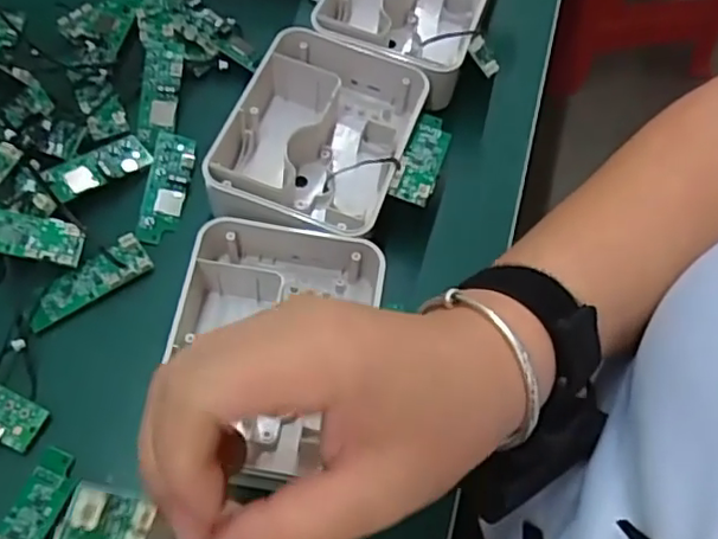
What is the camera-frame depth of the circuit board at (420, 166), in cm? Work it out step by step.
Edge pixels: (441, 119), (403, 202)
True span parallel to the image plane ≈ 5.3 cm
Apparent span = √((441 - 403)² + (202 - 119)²) = 91 px
Focal length ≈ 710 px
Distance = focal length × true span / apparent span = 710 × 5.3 / 91 = 41.4 cm
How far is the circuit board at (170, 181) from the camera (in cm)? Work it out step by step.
Edge pixels: (179, 135), (154, 245)
True span parallel to the image plane ≈ 6.7 cm
Apparent span = √((179 - 154)² + (245 - 135)²) = 113 px
Distance = focal length × true span / apparent span = 710 × 6.7 / 113 = 42.1 cm
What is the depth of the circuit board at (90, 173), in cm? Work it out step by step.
Edge pixels: (49, 190), (147, 149)
True span parallel to the image plane ≈ 6.2 cm
Apparent span = √((147 - 49)² + (190 - 149)²) = 106 px
Distance = focal length × true span / apparent span = 710 × 6.2 / 106 = 41.5 cm
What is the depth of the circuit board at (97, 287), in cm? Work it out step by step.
Edge pixels: (30, 321), (149, 255)
True span parallel to the image plane ≈ 7.4 cm
Apparent span = √((149 - 30)² + (321 - 255)²) = 136 px
Distance = focal length × true span / apparent span = 710 × 7.4 / 136 = 38.6 cm
